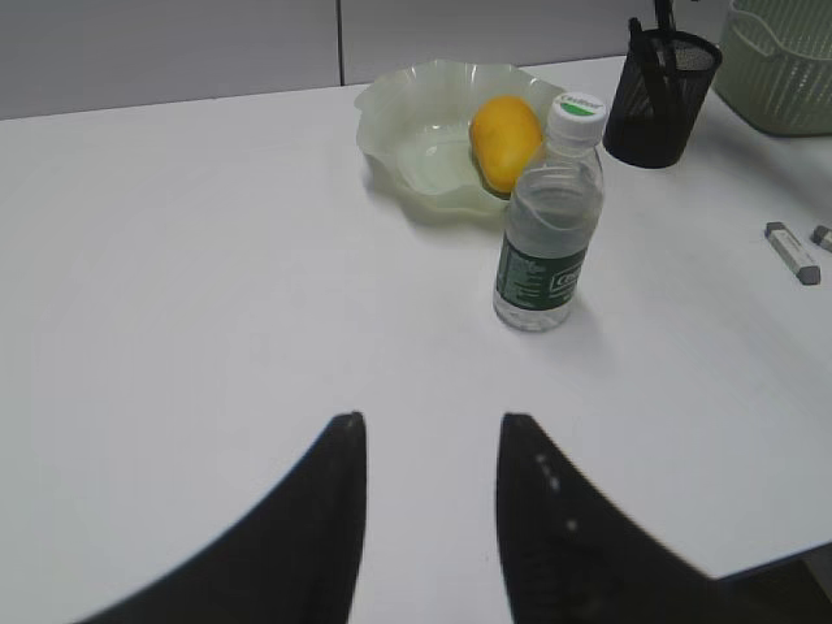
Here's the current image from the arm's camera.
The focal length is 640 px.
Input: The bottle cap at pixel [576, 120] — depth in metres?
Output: It's 0.353 m away.
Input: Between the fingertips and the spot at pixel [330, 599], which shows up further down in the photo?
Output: The spot at pixel [330, 599] is further down in the photo.
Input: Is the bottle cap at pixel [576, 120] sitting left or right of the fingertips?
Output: I'd say right.
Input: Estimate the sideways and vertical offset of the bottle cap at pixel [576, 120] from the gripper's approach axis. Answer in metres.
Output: Shift 0.084 m right and 0.036 m up.
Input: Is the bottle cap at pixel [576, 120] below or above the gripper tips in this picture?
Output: The bottle cap at pixel [576, 120] appears above the gripper tips in the picture.
